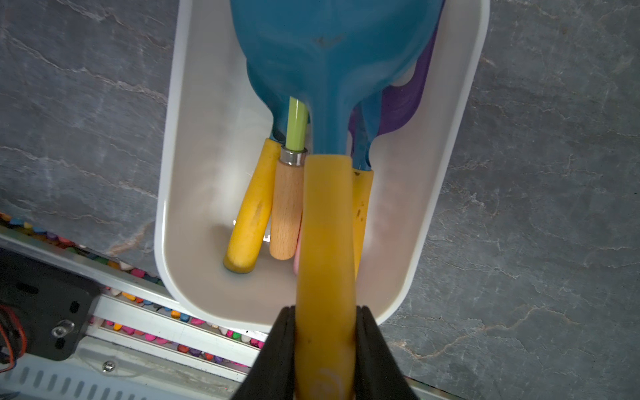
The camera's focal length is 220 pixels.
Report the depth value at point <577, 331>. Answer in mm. approximately 283 mm
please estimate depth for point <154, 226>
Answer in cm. approximately 19.0 cm
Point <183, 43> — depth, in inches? approximately 4.4 in
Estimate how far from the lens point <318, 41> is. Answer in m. approximately 0.096 m
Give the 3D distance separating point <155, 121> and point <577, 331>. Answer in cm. approximately 51.3 cm
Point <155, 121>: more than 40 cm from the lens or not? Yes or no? no
